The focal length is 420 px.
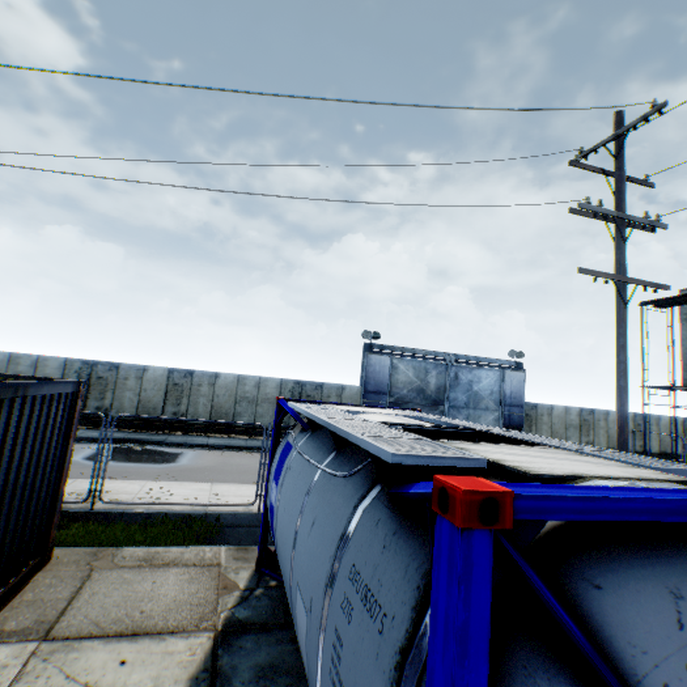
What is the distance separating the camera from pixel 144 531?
30.5 ft

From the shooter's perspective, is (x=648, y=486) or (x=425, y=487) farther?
(x=648, y=486)

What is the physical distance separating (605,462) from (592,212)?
7450 mm

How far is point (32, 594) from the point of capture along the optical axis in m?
6.39

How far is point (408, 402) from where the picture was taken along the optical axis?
87.2ft

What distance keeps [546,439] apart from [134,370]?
2251 centimetres

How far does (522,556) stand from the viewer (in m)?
1.63

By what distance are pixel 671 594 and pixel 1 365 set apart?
26.7m

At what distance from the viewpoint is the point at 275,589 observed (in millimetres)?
7122

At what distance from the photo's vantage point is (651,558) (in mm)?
1957

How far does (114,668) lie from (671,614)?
5651 millimetres

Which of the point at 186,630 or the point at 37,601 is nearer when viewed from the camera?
the point at 186,630

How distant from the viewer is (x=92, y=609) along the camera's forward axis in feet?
20.2

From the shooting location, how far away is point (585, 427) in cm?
3000

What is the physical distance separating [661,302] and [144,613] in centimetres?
2431

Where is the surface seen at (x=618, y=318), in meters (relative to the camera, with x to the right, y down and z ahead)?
(5.67, -0.51, 8.43)

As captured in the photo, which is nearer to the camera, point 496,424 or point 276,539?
point 276,539

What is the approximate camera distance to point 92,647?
5363mm

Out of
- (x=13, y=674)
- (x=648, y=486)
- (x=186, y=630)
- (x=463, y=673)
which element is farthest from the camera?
(x=186, y=630)

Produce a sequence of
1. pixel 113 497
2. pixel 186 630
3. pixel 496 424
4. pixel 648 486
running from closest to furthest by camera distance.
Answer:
pixel 648 486 → pixel 186 630 → pixel 113 497 → pixel 496 424

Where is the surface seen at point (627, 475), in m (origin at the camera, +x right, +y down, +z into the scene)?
(1.76, 0.81, 2.60)

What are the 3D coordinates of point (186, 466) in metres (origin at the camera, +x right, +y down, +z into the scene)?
(-5.88, 4.61, 16.34)

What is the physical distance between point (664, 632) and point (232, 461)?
1770 centimetres
